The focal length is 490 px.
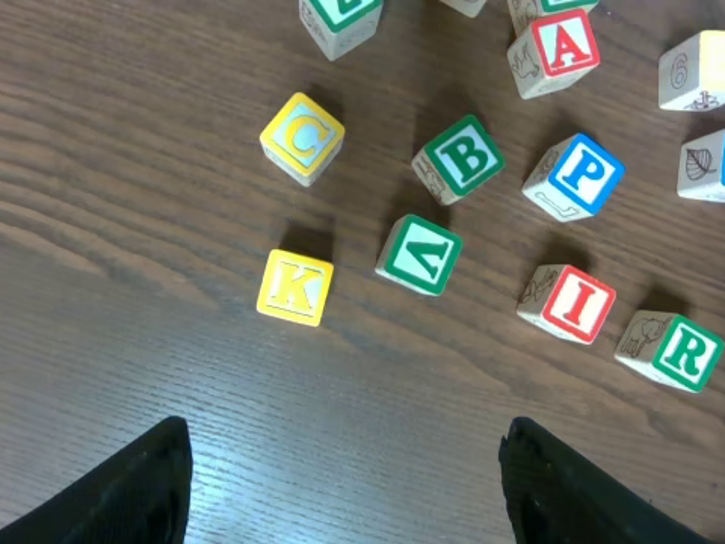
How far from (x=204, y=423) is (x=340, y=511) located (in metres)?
0.085

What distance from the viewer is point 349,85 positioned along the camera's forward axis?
0.259 meters

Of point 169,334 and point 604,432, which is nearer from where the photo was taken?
point 169,334

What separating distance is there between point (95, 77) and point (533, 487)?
270mm

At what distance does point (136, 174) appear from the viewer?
0.811ft

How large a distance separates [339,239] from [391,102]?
79mm

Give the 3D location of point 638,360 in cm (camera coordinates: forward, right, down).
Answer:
(25.3, 14.0, 4.5)

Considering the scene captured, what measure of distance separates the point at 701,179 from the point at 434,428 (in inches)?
7.52

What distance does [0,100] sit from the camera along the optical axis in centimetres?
24.0

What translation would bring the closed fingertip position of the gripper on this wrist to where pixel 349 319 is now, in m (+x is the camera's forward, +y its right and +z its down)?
(0.163, -0.002, -0.009)

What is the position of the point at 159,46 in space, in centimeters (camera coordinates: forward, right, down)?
(24.9, -10.6, -11.7)

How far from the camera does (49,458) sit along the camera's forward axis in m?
0.240

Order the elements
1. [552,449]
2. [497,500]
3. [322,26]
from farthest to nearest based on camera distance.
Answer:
[497,500]
[322,26]
[552,449]

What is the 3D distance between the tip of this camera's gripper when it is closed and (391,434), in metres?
0.173

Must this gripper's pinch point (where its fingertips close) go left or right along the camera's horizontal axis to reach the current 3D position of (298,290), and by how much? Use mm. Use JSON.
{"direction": "left", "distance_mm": 25}

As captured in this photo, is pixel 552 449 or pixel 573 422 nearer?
pixel 552 449

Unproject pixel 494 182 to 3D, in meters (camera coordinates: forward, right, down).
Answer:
(0.267, 0.071, -0.048)

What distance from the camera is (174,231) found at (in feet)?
0.816

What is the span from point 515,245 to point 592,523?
216mm

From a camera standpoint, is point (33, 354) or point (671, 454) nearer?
point (33, 354)

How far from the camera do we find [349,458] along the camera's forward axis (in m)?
0.257

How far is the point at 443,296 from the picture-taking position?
0.263m

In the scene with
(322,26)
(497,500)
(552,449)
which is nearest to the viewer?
(552,449)

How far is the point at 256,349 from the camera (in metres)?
0.252

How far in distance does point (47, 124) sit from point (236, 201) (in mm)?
104

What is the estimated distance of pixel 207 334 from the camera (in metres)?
0.250

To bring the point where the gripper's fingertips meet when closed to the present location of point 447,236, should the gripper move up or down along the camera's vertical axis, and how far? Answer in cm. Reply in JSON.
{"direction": "up", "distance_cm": 5.1}
